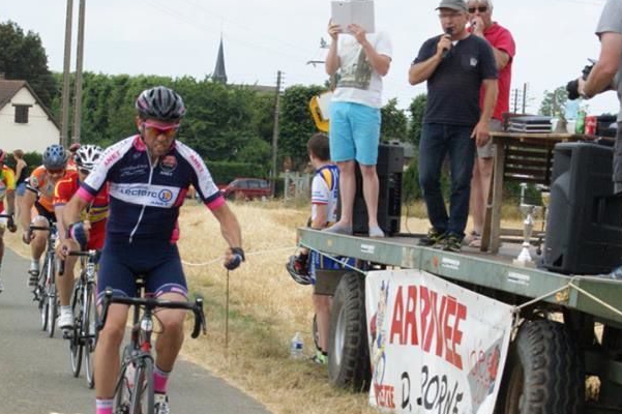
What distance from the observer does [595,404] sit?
9.59 metres

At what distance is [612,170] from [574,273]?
24.0 inches

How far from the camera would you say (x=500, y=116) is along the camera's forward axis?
12.2 meters

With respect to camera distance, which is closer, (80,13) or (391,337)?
(391,337)

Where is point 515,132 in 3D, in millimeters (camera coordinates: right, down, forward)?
(1405, -507, 11280)

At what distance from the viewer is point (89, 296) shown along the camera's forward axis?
526 inches

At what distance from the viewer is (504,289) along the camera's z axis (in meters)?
9.67

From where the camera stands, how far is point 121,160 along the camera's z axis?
8551 mm

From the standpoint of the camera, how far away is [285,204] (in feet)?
207

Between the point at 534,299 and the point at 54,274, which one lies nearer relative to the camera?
the point at 534,299

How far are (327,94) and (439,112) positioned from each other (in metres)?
3.13

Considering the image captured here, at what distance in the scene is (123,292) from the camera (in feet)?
28.3

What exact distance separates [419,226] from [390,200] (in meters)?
15.1

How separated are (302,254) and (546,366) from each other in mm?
6460

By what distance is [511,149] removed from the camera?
40.3 feet

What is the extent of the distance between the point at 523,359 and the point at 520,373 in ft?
0.74

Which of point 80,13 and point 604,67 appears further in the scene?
point 80,13

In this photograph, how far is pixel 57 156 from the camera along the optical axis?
1570cm

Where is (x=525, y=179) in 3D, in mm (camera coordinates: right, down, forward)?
(1656, -211, 12708)

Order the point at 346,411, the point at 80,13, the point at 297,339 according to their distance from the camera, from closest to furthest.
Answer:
1. the point at 346,411
2. the point at 297,339
3. the point at 80,13

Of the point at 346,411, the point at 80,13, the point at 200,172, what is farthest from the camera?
the point at 80,13

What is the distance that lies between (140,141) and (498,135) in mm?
3394

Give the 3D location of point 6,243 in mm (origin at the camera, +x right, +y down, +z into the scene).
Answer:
(-5900, 711, 31452)
